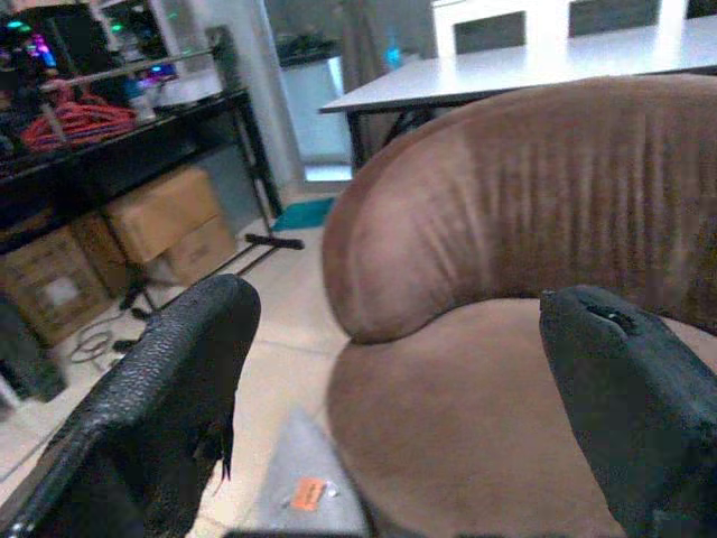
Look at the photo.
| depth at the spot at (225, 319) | 3.3 inches |
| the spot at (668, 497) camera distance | 2.5 inches |
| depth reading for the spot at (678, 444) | 2.4 inches |
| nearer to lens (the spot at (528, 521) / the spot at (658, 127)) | the spot at (528, 521) |
